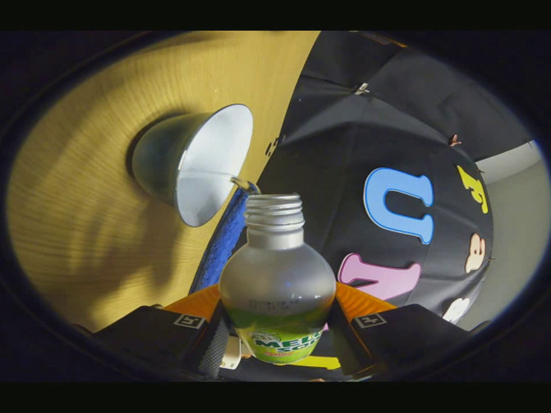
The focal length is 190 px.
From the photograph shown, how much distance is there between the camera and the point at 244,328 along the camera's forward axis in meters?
0.088

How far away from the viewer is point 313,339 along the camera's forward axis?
95 millimetres

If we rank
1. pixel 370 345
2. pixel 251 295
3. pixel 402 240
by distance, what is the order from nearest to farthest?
pixel 370 345
pixel 251 295
pixel 402 240

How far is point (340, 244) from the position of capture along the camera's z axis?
1.856 feet

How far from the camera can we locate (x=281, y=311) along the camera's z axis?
7.9 centimetres

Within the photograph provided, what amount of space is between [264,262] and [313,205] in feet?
1.815

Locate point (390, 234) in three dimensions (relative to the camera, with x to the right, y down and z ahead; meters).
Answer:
(0.383, 0.097, 0.538)

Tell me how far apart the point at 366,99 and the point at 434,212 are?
595 millimetres

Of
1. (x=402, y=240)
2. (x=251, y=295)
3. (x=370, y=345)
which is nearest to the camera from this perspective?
(x=370, y=345)

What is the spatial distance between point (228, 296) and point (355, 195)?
0.604 meters

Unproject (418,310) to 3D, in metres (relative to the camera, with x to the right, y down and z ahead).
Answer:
(0.078, 0.059, 0.063)

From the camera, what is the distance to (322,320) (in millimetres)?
92

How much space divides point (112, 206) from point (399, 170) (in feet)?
2.535

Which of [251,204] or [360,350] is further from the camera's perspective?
[251,204]

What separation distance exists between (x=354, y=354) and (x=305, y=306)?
0.039 meters

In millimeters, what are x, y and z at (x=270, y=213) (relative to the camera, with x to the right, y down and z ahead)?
(-3, 4, 90)

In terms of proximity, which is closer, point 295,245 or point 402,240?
point 295,245

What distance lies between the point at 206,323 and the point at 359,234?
1.914ft

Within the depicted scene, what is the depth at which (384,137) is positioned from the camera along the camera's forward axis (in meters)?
0.609

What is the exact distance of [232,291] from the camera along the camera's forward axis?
3.42 inches

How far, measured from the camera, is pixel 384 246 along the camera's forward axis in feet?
1.721

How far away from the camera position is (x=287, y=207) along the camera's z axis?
0.300 feet

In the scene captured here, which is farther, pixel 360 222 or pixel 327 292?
pixel 360 222
